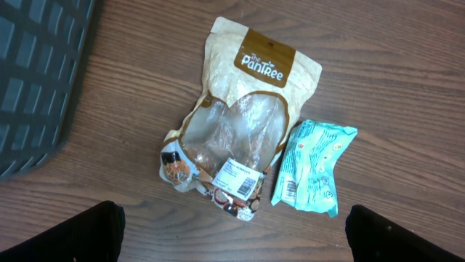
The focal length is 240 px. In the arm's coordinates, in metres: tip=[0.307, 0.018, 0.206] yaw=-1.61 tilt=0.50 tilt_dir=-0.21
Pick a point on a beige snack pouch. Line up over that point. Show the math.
Beige snack pouch: at (221, 151)
Where the gripper would land: (217, 165)
Gap right in the image ≈ 0.004 m
Gap up in the image ≈ 0.016 m
Image right, in the arm's axes = (cos(yaw), sin(yaw)) = (cos(-1.61), sin(-1.61)) = (-0.039, -0.999)
Image up, in the arm's axes = (-sin(yaw), cos(yaw)) = (0.999, -0.039)
Move = gap right × image right + gap up × image up = 0.004 × (-0.039, -0.999) + 0.016 × (0.999, -0.039) = (0.016, -0.005) m
Target = tip + move = (0.307, 0.018) + (0.016, -0.005) = (0.323, 0.013) m
Distance to move = √(0.016² + (-0.005)²) = 0.017 m
Lined up before moving (within 0.02 m)? 0.017 < 0.02, so yes
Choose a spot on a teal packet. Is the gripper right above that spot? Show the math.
Teal packet: at (320, 140)
Where the gripper would land: (217, 165)
Gap right in the image ≈ 0.124 m
Gap up in the image ≈ 0.031 m
Image right, in the arm's axes = (cos(yaw), sin(yaw)) = (cos(-1.61), sin(-1.61)) = (-0.039, -0.999)
Image up, in the arm's axes = (-sin(yaw), cos(yaw)) = (0.999, -0.039)
Move = gap right × image right + gap up × image up = 0.124 × (-0.039, -0.999) + 0.031 × (0.999, -0.039) = (0.026, -0.125) m
Target = tip + move = (0.307, 0.018) + (0.026, -0.125) = (0.333, -0.107) m
Distance to move = √(0.026² + (-0.125)²) = 0.128 m
Lined up (within 0.02 m)? 0.128 ≥ 0.02, so no
